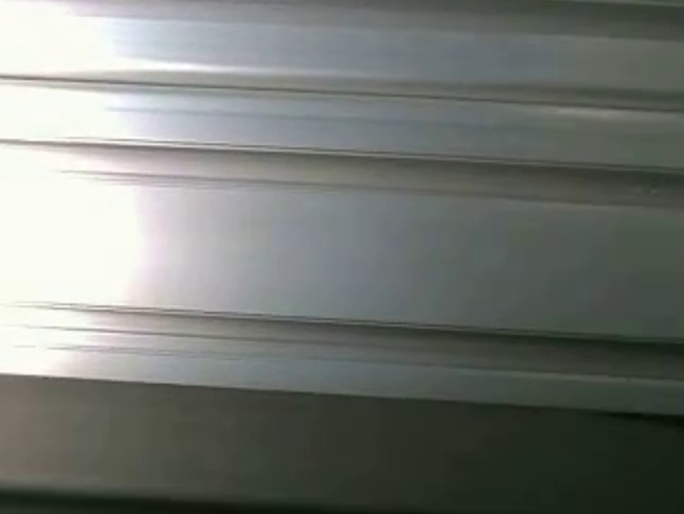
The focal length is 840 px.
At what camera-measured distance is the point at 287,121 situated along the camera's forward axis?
8.58 inches

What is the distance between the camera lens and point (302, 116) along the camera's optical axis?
0.712ft

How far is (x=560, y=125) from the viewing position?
209mm

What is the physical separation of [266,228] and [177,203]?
0.02 meters

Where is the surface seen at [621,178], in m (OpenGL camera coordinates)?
(0.072, 0.021, -0.212)

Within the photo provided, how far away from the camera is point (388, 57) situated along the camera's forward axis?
0.21 meters

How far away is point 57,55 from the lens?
224mm

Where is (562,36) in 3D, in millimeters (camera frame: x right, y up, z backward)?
(53, 52, -202)

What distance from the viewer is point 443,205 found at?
0.22 m

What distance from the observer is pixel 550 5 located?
0.661 feet

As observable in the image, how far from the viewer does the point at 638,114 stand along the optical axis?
205 millimetres

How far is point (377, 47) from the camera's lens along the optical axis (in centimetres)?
21.0

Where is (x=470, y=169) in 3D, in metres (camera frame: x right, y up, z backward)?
(0.034, 0.022, -0.218)
